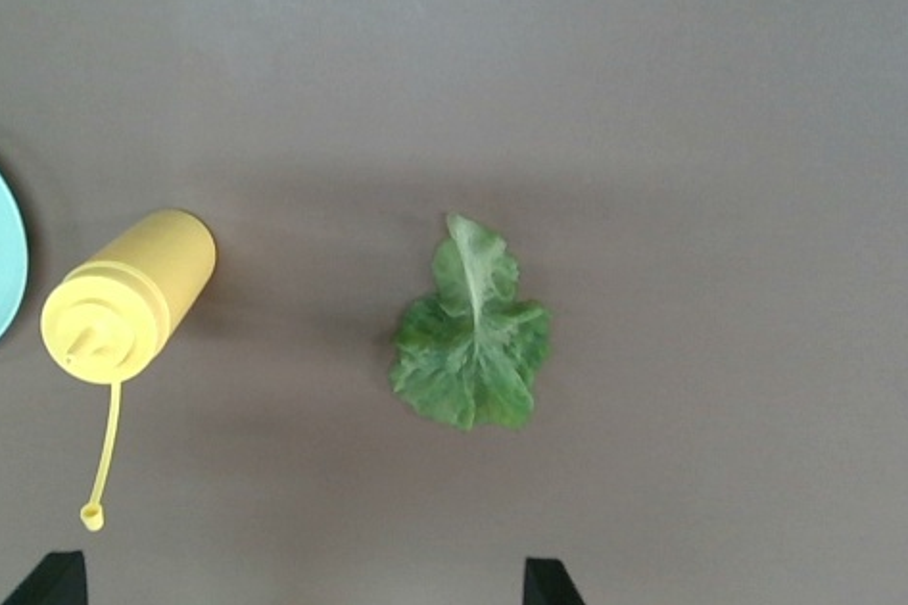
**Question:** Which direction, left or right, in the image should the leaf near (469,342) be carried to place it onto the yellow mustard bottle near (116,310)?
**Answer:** Left

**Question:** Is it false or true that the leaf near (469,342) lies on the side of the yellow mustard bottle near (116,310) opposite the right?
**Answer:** False

